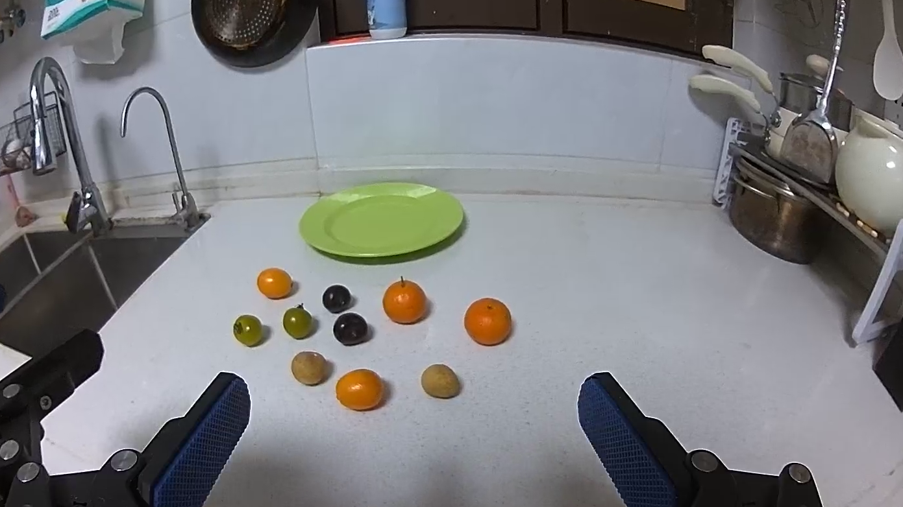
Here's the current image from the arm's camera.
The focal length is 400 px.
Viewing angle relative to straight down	59 deg
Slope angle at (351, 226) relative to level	3 deg
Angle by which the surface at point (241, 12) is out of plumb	3 deg
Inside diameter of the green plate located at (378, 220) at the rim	19 centimeters
